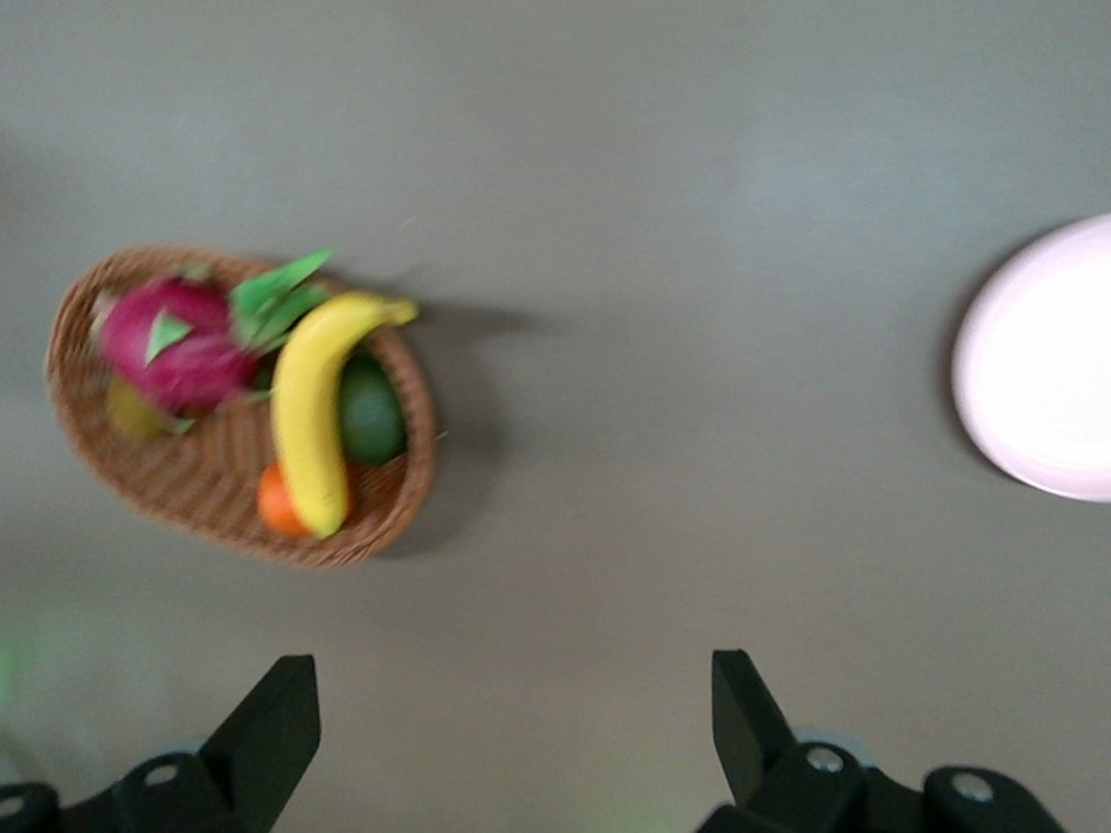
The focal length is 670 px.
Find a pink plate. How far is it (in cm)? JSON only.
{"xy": [1032, 363], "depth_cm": 46.9}
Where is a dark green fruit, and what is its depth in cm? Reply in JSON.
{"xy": [372, 420], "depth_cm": 50.8}
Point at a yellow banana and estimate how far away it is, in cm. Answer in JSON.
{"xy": [315, 354], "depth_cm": 46.8}
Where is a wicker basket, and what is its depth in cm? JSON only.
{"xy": [195, 481], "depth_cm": 60.9}
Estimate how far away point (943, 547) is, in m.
0.52
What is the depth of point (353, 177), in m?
0.54
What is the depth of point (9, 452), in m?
0.68
